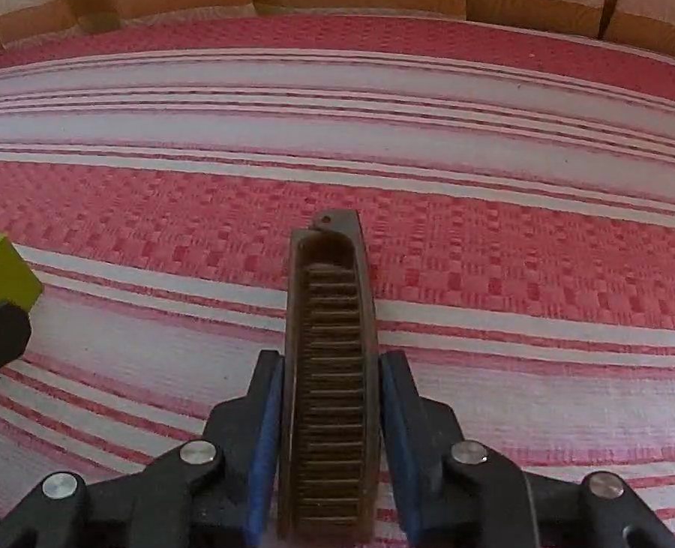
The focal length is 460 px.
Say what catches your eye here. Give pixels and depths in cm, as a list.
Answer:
- brown comb (332, 375): 11.7 cm

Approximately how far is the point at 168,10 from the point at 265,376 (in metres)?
0.307

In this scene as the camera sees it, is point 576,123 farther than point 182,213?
Yes

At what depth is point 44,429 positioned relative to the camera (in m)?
0.119

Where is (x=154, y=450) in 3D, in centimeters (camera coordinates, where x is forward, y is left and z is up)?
(11.7, 5.2, -5.1)

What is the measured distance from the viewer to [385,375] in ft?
0.364

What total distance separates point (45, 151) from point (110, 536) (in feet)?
0.705

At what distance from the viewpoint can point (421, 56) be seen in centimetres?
23.9

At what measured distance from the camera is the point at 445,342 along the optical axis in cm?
13.5

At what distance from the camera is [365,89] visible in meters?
0.219

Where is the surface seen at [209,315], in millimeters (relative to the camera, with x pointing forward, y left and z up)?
(144, 41, -14)

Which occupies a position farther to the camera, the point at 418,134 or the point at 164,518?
the point at 418,134

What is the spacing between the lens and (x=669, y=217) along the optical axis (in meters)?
0.161

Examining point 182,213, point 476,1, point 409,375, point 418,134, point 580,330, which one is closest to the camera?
point 409,375

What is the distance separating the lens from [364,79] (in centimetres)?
22.5

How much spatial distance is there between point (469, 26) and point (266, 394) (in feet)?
0.894

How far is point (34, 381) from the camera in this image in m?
0.129

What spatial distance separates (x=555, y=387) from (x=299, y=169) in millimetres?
126
